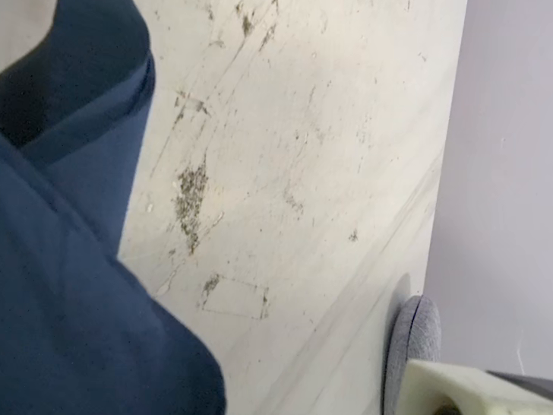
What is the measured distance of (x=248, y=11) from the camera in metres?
0.18

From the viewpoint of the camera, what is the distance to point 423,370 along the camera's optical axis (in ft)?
0.43

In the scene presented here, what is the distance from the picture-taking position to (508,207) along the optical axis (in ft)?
1.68

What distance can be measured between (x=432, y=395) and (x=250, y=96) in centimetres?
10.9

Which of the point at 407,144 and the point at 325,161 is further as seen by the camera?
the point at 407,144

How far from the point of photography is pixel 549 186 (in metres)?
0.50

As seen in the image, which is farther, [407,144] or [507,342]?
[507,342]

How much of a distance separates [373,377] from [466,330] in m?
0.19

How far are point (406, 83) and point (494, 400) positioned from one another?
260mm

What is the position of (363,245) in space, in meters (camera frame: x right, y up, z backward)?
(0.050, -0.021, -0.321)

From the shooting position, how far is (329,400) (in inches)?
12.19

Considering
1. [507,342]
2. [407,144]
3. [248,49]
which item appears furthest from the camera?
[507,342]

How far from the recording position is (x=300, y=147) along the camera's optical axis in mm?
228

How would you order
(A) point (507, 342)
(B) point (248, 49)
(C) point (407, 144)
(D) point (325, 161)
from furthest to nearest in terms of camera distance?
1. (A) point (507, 342)
2. (C) point (407, 144)
3. (D) point (325, 161)
4. (B) point (248, 49)

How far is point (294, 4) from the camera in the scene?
204 millimetres

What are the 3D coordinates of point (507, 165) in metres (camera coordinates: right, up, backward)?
(0.210, 0.037, -0.508)

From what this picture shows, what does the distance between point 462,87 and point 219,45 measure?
40.8cm

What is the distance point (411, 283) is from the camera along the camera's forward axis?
44.3 centimetres

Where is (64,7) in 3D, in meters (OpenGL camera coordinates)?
(-0.045, 0.040, -0.104)

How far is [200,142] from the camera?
0.17 metres

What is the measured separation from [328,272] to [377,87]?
10.2 cm

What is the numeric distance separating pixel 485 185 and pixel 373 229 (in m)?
0.23
